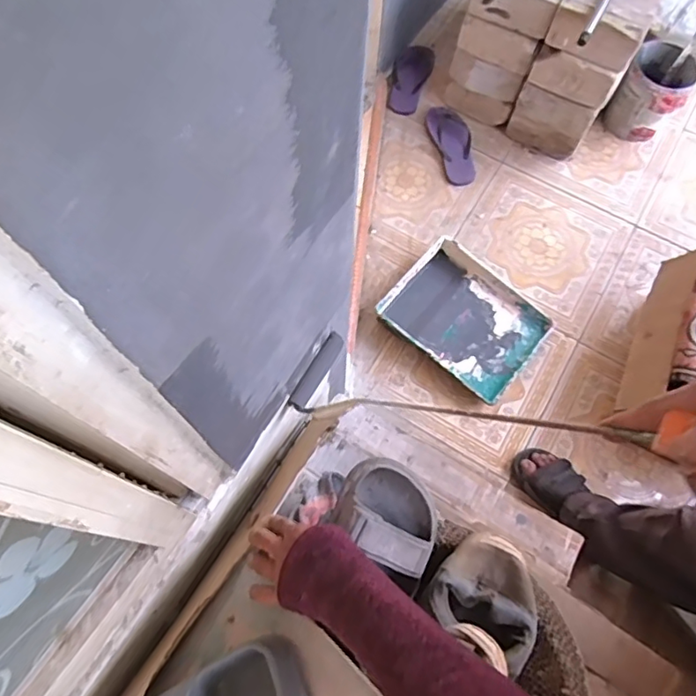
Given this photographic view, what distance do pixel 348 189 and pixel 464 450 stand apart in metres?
0.930

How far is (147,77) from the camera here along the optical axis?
0.204 metres

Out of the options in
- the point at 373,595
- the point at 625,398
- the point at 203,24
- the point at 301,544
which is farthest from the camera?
the point at 625,398

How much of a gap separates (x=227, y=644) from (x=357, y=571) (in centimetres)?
21.8

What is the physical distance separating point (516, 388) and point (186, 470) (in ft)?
3.225

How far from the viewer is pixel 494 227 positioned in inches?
59.25

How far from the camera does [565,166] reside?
156.8cm

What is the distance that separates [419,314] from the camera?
135.9 cm

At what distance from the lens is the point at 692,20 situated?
173.8 cm

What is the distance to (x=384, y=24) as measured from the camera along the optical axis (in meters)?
1.469

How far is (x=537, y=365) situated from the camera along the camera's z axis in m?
1.357

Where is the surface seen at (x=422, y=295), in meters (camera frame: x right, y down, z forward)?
(0.183, -0.129, 1.378)

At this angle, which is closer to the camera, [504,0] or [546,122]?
[504,0]

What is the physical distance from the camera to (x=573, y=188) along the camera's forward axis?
1.551 m

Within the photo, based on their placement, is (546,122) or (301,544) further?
(546,122)

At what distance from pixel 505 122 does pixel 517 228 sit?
32.0 centimetres

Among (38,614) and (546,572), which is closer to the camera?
(38,614)

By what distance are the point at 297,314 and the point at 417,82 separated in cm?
139.2

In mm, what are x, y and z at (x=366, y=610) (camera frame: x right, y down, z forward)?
(14, 202, 430)

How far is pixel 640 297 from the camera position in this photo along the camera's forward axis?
4.722ft

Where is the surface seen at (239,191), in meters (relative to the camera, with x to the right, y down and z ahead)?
(-0.062, -0.088, 0.317)

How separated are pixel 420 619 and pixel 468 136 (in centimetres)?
141.5

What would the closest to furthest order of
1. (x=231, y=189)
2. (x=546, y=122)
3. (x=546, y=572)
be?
(x=231, y=189), (x=546, y=572), (x=546, y=122)
